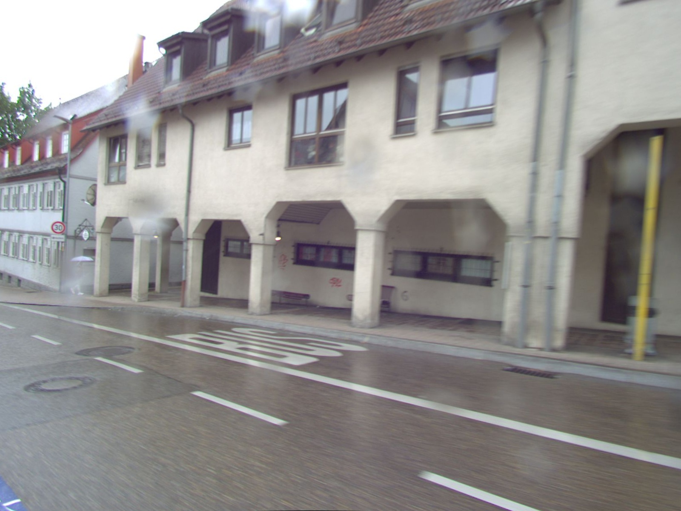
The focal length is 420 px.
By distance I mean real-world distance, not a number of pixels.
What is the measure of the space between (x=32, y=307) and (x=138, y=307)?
204 inches

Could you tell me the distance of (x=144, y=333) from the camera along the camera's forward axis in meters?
16.0

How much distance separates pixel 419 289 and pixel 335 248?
3.25 metres

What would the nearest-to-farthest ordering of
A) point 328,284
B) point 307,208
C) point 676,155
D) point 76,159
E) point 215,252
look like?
point 676,155, point 307,208, point 328,284, point 215,252, point 76,159

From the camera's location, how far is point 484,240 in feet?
36.8

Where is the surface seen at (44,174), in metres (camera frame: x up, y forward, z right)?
(4.07, 20.97, -15.25)

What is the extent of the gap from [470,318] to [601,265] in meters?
3.19

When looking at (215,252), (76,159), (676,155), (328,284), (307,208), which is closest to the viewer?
(676,155)

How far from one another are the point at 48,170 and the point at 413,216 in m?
19.7

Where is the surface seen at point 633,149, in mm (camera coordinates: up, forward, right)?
(2198, 9443, 6202)

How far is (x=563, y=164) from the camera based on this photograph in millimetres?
7395

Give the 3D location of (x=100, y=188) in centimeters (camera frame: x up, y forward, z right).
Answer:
(288, 1796, -1052)

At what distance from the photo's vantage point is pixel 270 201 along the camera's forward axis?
38.1ft

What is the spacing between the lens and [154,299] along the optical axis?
57.7ft

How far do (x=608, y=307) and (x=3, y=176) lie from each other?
113 feet

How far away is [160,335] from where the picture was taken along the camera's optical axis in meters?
20.3

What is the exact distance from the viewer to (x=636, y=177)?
9329mm

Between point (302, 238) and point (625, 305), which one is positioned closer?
point (625, 305)

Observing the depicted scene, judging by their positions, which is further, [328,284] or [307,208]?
[328,284]

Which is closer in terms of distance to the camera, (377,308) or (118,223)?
(377,308)

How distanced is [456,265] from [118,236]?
1825cm

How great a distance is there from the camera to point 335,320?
11.2 meters

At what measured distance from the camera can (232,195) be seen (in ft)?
41.4
